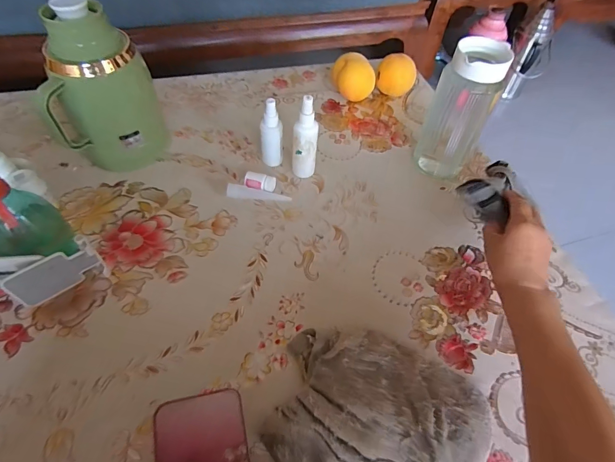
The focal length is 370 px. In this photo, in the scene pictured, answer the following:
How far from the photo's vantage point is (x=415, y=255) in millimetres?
529

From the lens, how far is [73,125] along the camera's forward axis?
1.812 feet

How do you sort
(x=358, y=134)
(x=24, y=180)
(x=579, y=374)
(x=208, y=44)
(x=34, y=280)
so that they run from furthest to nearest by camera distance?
1. (x=208, y=44)
2. (x=358, y=134)
3. (x=24, y=180)
4. (x=34, y=280)
5. (x=579, y=374)

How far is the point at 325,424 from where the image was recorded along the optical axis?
0.377m

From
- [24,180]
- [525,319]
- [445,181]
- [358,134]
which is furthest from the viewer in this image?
[358,134]

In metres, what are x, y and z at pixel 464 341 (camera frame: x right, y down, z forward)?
(0.198, 0.140, 0.459)

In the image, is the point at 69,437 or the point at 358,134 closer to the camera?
the point at 69,437

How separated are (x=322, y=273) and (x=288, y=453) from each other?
215 millimetres

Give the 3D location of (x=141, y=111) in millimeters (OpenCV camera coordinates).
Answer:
(-256, -186, 572)

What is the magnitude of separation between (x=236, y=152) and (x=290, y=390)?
1.322 ft

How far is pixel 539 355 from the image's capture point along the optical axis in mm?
338

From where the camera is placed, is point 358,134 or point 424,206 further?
point 358,134

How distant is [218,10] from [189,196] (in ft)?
3.598

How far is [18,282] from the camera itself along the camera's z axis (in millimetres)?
423

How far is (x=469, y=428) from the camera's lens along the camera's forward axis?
14.81 inches

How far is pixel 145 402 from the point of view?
397mm

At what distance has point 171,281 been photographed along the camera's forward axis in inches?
19.17

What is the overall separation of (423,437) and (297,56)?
138.9 cm

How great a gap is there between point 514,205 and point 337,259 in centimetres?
23.3

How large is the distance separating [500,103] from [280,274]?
1.775m

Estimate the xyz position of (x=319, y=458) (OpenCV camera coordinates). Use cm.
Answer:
(1.2, 23.2, 37.4)

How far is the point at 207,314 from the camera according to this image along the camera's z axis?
1.507ft

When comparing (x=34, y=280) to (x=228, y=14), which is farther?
(x=228, y=14)
